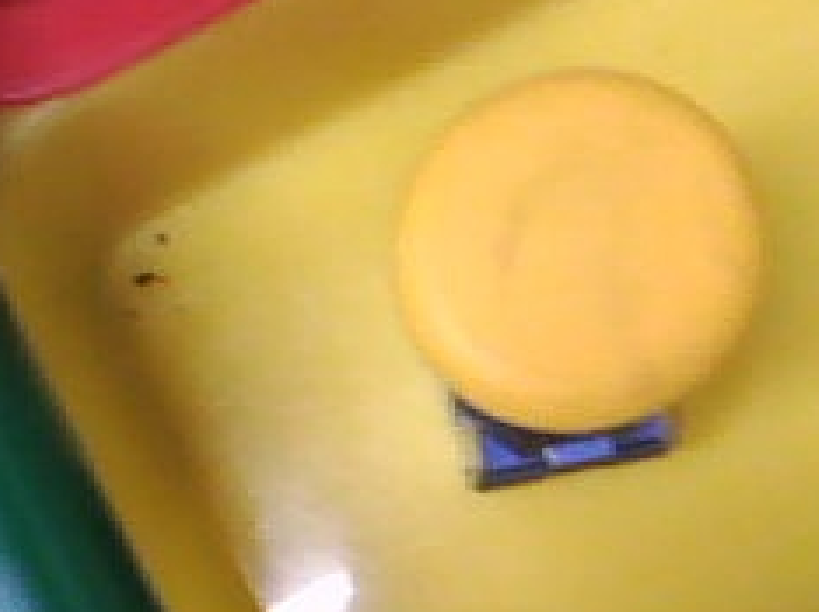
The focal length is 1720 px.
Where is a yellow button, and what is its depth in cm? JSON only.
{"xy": [579, 246], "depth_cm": 17.8}
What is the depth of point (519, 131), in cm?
18.0
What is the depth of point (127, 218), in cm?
25.5
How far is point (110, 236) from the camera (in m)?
0.255
